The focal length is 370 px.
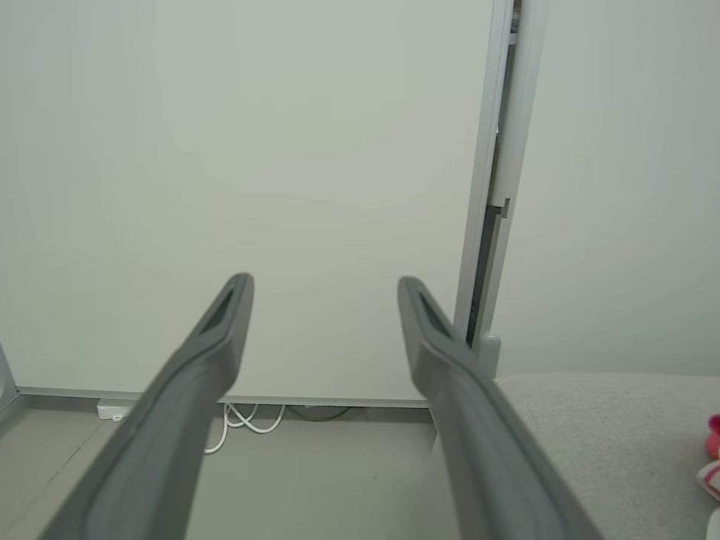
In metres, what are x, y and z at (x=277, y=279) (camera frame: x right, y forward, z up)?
(-0.153, 0.671, -0.018)

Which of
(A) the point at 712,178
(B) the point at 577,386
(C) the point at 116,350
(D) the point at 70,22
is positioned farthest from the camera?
(C) the point at 116,350

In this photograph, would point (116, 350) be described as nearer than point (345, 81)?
No

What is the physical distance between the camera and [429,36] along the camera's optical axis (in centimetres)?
54.2

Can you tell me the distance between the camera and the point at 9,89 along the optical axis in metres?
0.534

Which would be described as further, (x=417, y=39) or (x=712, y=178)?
(x=712, y=178)

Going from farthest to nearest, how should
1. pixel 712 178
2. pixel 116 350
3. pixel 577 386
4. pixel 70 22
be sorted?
pixel 116 350, pixel 712 178, pixel 70 22, pixel 577 386

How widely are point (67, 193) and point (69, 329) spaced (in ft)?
0.943

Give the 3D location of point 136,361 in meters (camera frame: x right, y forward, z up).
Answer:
(-0.466, 0.725, -0.193)

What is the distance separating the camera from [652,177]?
62.1 cm

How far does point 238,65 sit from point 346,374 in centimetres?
59.0

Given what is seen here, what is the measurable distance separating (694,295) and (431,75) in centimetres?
62.8

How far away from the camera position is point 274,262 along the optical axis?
65.9 centimetres

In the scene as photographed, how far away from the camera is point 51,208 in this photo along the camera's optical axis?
60.7cm

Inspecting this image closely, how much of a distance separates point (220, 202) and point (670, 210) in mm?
765

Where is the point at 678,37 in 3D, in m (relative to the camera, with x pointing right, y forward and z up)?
(0.470, 0.546, 0.343)

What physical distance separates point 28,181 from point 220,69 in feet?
1.331

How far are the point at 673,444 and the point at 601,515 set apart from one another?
110mm

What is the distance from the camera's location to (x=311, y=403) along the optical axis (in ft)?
2.533

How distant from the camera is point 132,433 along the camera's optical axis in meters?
0.058

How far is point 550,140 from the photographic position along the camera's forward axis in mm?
600

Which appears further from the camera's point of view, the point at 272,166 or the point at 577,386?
the point at 272,166

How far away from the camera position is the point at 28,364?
722 millimetres
